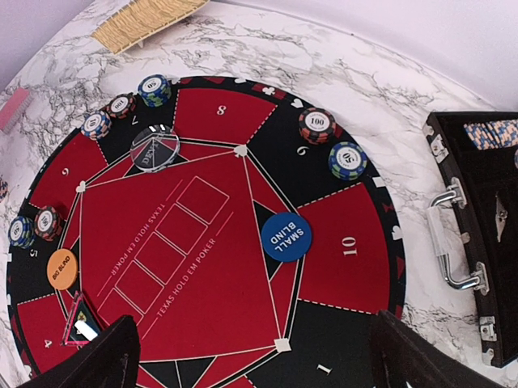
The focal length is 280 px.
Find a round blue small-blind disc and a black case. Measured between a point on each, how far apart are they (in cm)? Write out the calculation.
Round blue small-blind disc: pixel (286, 236), depth ≈ 26.2 cm
Black case: pixel (486, 173), depth ≈ 25.3 cm
Offset across the image ≈ 25.7 cm
Depth offset = 26.2 - 25.3 = 0.9 cm
Total distance = √(offset across the image² + depth offset²) = √(25.7² + 0.9²) = 25.7 cm
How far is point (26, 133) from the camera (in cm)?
36.0
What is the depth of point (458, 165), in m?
0.24
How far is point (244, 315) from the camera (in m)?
0.24
